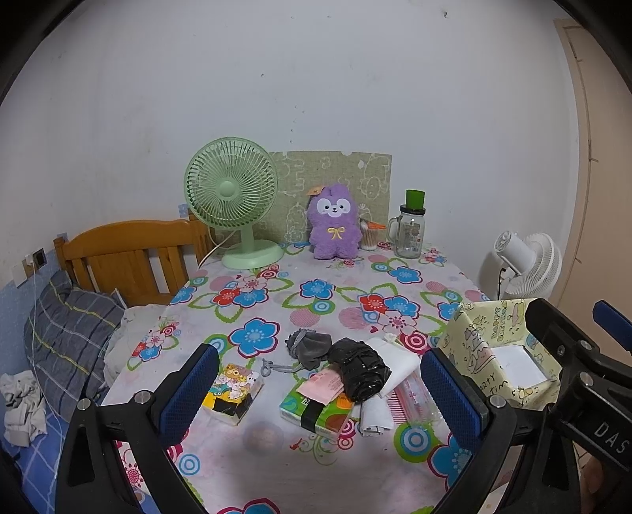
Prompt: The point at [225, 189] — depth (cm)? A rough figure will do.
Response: approximately 46 cm

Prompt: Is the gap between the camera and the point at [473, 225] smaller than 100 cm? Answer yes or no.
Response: yes

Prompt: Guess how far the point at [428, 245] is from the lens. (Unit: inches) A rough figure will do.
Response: approximately 30 in

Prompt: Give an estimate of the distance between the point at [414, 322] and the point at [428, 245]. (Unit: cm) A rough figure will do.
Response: approximately 44 cm

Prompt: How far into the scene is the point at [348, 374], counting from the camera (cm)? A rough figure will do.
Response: approximately 26 cm

